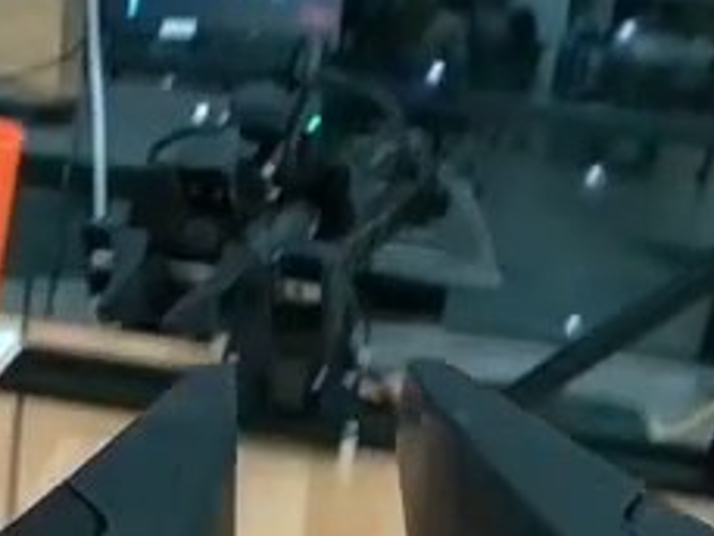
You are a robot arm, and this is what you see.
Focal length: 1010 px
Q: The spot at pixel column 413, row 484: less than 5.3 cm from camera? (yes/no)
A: No.
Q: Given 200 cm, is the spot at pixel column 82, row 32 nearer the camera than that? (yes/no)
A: Yes.
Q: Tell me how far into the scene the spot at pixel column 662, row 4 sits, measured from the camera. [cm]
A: 369.0 cm.
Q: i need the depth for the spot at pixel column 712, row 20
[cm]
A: 370.2 cm.
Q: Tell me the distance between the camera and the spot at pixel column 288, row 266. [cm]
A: 66.5 cm.
